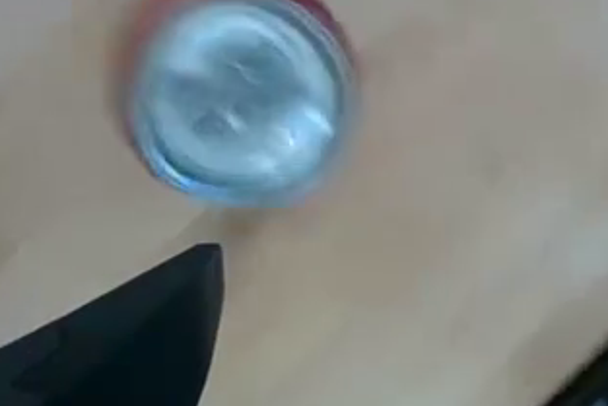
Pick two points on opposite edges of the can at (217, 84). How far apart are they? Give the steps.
Physical size ~ 9.7 cm
Edge pixels: (127, 84), (354, 84)
Size in the image = 354 - 127 = 227 px
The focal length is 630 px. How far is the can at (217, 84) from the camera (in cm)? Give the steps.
Depth = focal length * physical size / size in the image = 630 * 9.7 / 227 = 26.9 cm
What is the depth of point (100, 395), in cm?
6.7
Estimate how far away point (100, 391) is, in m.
0.067
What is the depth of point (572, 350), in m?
0.373
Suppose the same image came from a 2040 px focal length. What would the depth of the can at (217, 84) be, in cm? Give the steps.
Depth = focal length * physical size / size in the image = 2040 * 9.7 / 227 = 87.2 cm
